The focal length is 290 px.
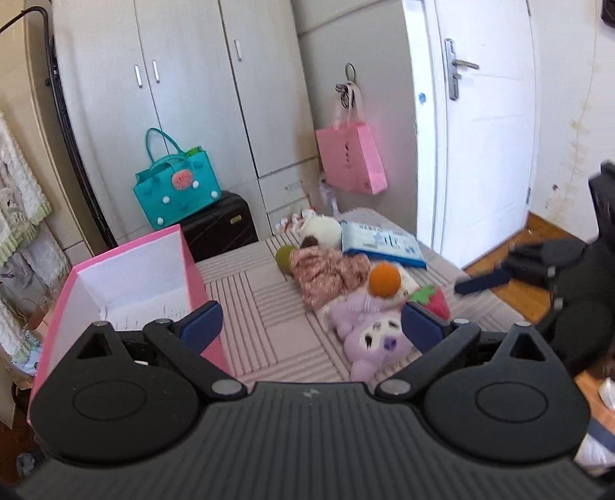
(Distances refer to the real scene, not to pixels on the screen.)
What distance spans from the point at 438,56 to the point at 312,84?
659 mm

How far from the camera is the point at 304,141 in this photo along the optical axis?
1342 millimetres

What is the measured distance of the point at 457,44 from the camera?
2.365 feet

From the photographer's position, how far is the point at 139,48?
2.529 ft

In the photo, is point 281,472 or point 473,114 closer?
point 281,472

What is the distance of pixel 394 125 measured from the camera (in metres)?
0.89

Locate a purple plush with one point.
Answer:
[375,339]

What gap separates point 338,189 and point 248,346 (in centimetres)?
111.4

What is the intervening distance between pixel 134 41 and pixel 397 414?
125.0 cm

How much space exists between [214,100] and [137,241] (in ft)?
2.88

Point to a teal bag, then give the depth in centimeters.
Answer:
[175, 189], 90.8 centimeters

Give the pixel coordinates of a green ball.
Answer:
[285, 259]

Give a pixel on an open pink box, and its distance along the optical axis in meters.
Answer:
[127, 285], 0.390 meters

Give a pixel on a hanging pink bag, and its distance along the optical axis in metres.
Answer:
[352,158], 1.062 metres

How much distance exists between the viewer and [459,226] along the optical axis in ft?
3.62

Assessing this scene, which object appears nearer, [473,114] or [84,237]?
[473,114]

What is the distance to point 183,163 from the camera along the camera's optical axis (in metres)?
0.91

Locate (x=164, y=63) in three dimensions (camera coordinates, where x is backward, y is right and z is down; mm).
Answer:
(-856, -562, -673)

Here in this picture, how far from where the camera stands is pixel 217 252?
3.443 feet

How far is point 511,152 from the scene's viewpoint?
1069 mm

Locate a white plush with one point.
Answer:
(323, 231)

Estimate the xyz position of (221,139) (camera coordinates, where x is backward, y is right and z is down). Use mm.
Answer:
(-1120, -368, -413)

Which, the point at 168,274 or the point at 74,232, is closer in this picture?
the point at 168,274
